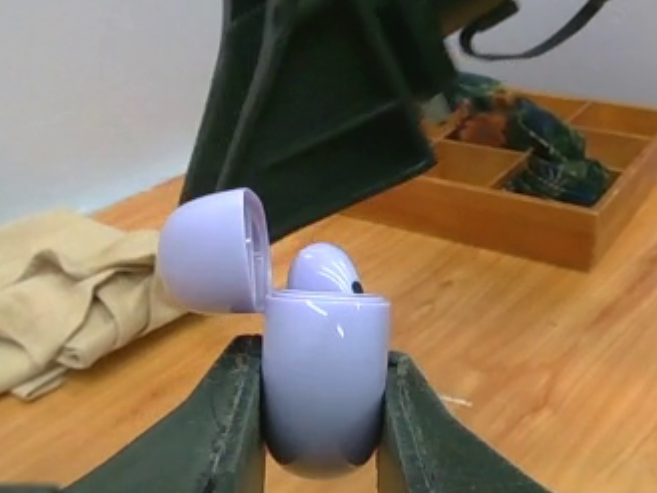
> What distance is point (174, 360) from the camera at?
A. 167.5 cm
B. 92.4 cm
C. 51.0 cm
C. 51.0 cm
> what depth is point (554, 280) at
A. 237.6 cm
B. 57.5 cm
C. 116.9 cm
B. 57.5 cm
> is point (226, 250) nearer to camera compared to point (642, 16)
A. No
B. Yes
B. Yes
